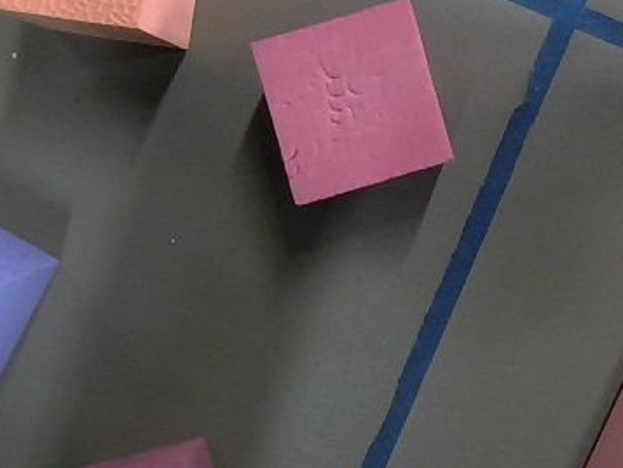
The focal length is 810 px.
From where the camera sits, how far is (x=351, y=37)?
28.3 cm

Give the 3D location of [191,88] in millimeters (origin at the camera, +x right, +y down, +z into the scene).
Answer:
(-52, -63, 352)

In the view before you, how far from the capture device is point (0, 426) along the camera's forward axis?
0.381m

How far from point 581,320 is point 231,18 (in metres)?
0.200

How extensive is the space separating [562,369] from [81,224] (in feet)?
0.719

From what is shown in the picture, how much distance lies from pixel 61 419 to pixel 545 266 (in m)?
0.223

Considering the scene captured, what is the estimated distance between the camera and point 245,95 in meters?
0.349

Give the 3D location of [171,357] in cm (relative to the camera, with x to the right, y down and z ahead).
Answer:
(-6.0, 5.3, 36.8)

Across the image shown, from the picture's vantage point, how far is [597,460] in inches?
13.28

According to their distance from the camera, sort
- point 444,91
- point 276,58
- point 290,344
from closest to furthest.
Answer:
point 276,58 → point 444,91 → point 290,344

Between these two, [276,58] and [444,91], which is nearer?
[276,58]

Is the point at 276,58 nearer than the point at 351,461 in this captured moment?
Yes

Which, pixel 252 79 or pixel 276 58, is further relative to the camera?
pixel 252 79

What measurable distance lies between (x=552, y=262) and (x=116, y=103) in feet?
0.661

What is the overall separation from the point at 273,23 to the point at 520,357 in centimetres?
18.0

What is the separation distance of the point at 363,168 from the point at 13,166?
16.8 centimetres

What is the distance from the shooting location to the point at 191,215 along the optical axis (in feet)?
1.177

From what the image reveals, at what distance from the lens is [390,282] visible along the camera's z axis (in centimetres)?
35.2

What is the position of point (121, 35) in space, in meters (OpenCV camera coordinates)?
(-0.077, -0.080, 0.329)

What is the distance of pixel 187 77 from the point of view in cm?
35.1

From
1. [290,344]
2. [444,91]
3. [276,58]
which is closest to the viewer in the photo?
[276,58]

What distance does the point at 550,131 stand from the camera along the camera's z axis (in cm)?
33.5

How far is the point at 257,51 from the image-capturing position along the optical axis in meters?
0.287
